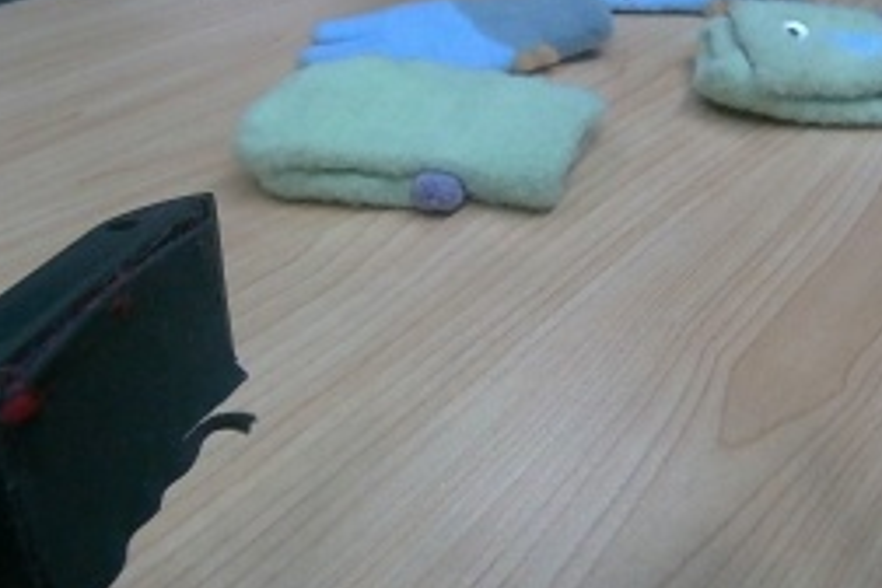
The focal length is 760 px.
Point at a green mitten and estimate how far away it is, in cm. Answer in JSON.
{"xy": [411, 134], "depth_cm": 24.2}
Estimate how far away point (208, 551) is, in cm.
14.5
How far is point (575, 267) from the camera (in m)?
0.21
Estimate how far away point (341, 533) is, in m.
0.15
